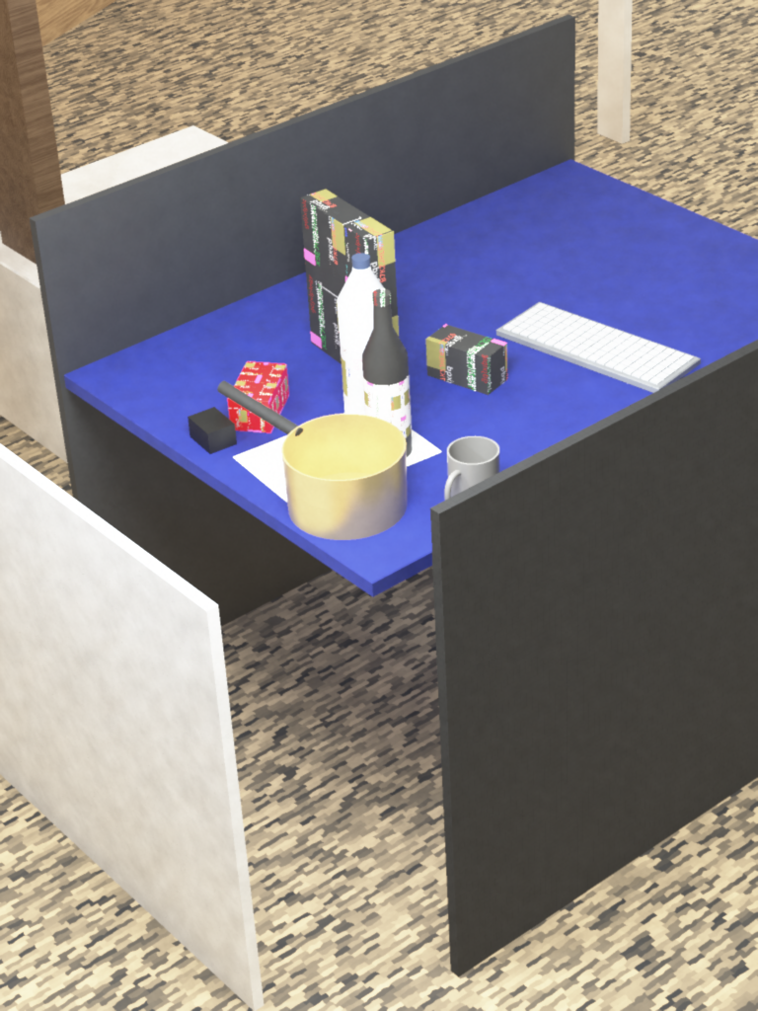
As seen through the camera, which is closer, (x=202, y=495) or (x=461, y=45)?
(x=202, y=495)

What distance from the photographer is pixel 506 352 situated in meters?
3.768

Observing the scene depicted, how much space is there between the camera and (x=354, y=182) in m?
4.163

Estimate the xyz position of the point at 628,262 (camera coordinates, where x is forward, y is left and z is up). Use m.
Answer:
(4.144, -0.481, 0.469)

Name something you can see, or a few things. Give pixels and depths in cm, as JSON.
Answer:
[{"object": "keyboard", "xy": [598, 348], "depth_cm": 384.4}, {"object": "bottle", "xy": [387, 370], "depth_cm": 349.7}]

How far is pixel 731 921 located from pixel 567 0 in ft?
14.108

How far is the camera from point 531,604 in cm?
330.0

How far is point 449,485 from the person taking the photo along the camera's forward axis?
133.69 inches

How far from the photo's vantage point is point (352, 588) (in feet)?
14.829

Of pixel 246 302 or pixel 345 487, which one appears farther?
pixel 246 302

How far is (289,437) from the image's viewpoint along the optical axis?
11.379 feet

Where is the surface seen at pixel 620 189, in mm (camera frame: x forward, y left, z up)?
(4409, -495, 649)

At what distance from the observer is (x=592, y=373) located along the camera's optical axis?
149.77 inches

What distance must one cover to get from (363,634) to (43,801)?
782mm

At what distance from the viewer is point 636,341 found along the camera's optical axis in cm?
385.8

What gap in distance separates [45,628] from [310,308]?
0.770 metres

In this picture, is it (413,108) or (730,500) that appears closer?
(730,500)

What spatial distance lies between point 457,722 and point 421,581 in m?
1.243
